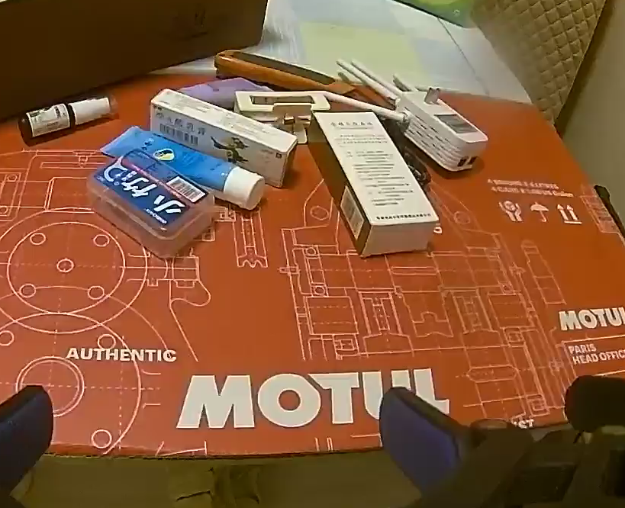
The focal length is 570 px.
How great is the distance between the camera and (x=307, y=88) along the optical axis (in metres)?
0.56

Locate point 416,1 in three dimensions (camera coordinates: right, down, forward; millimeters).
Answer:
(162, -364, 767)

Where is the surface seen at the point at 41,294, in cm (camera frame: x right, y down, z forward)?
(-18.0, 2.7, 34.9)

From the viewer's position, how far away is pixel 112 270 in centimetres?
37.6

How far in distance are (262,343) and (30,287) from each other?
0.16 metres

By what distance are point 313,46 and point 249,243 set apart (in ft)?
1.07

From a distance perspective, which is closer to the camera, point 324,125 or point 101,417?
point 101,417

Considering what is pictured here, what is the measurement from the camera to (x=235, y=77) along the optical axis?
556 millimetres

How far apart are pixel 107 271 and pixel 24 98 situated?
8.21 inches

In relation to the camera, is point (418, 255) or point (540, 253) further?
point (540, 253)

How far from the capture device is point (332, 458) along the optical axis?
0.34m

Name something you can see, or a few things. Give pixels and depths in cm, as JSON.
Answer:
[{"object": "blue label", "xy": [150, 206], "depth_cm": 38.1}, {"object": "white cap", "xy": [243, 188], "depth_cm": 42.3}]

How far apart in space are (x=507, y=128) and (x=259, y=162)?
1.049 feet

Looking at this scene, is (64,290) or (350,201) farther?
(350,201)

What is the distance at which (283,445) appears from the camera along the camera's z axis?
0.32 metres

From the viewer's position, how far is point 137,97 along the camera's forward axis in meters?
0.51

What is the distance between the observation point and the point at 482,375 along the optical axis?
38.8 centimetres

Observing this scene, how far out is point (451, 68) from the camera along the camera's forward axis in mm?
679
